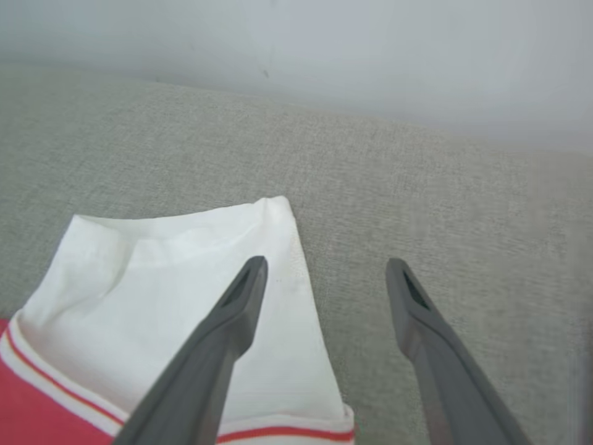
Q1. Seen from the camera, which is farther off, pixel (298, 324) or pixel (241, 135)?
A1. pixel (241, 135)

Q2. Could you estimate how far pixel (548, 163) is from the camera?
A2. 18.2 centimeters

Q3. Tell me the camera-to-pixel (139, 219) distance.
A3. 19.7 centimeters

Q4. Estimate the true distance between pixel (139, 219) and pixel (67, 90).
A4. 16.6 centimeters

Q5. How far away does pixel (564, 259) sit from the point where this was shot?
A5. 15.8 centimeters

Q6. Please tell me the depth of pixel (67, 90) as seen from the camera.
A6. 27.2 centimeters

